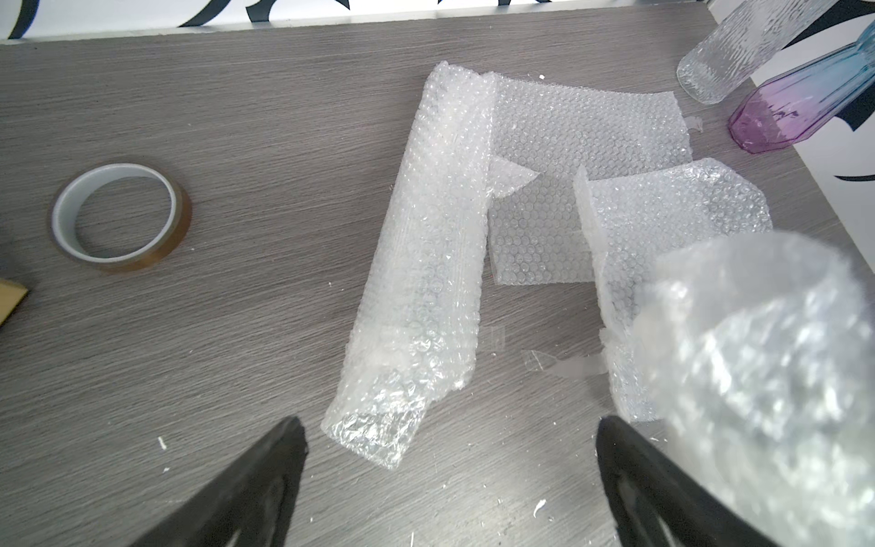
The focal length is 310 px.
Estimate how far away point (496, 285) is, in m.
0.312
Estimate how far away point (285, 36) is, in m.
0.354
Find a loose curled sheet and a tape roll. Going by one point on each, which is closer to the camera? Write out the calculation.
Loose curled sheet: pixel (426, 265), depth: about 21.6 cm
Tape roll: pixel (120, 215), depth: about 26.0 cm
Comparison: 21.6 < 26.0
Answer: loose curled sheet
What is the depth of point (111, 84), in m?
0.294
